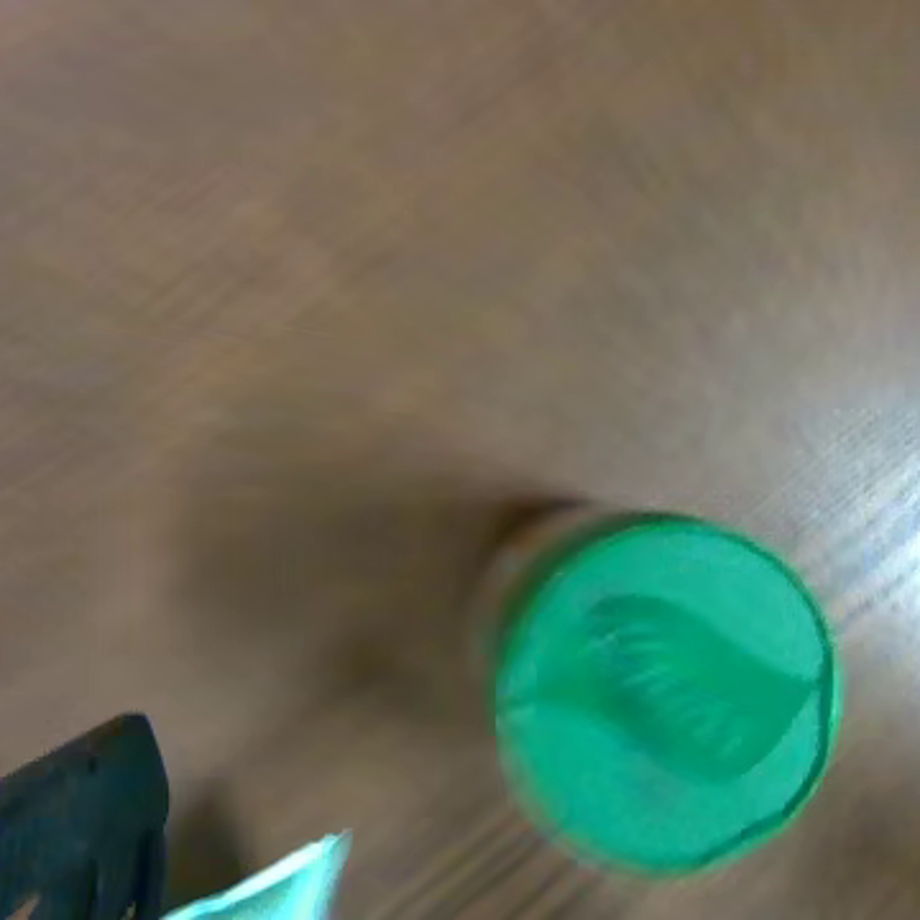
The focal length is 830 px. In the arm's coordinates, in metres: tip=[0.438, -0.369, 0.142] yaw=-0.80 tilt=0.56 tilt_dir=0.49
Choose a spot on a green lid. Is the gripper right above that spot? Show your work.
Green lid: at (665, 691)
Going straight down, the gripper lands at: (522, 671)
Gap right in the picture: about 0.028 m
Gap up in the picture: about -0.005 m
Picture right, in the arm's axes = (cos(yaw), sin(yaw)) = (cos(-0.80), sin(-0.80)) = (0.697, -0.717)
Picture up, in the arm's axes = (-sin(yaw), cos(yaw)) = (0.717, 0.697)
Move = gap right * picture right + gap up * picture up = 0.028 * (0.697, -0.717) + (-0.005) * (0.717, 0.697) = (0.016, -0.024) m
Target = tip + move = (0.438, -0.369) + (0.016, -0.024) = (0.454, -0.393) m
Length of the move = sqrt(0.016^2 + (-0.024)^2) = 0.029 m
Lined up (within 0.02 m)? 0.029 >= 0.02, so no
